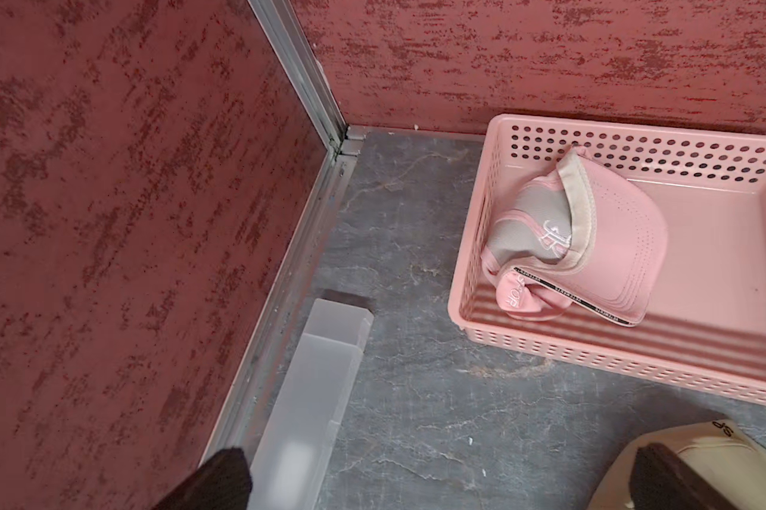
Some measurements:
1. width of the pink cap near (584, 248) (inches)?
7.3 inches
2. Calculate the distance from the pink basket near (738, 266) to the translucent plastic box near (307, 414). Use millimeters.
491 millimeters
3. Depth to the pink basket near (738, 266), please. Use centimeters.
44.8 centimeters
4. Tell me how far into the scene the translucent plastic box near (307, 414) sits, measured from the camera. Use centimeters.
41.2 centimeters
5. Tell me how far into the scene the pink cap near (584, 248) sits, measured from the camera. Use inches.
18.2 inches
